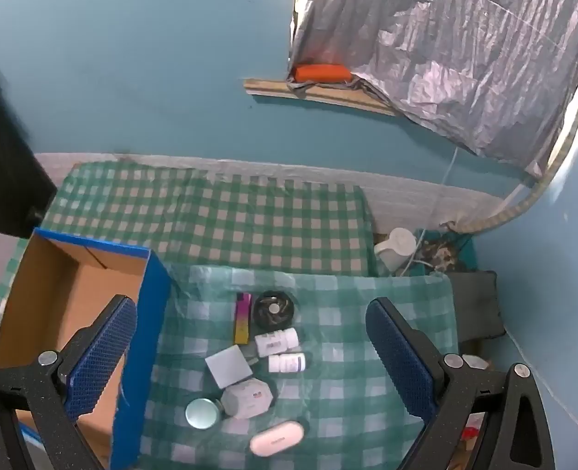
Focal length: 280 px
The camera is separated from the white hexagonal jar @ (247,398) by 333 millimeters.
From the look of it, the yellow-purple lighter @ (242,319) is 399 millimeters from the camera.
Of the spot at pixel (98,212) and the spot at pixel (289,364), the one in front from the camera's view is the spot at pixel (289,364).
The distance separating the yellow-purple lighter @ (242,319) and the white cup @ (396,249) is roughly 783 millimeters.
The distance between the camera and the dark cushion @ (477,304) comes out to 1008 millimeters.
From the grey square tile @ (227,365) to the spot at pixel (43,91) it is 1017 millimeters.
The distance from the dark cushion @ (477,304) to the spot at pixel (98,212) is 1544 millimeters.
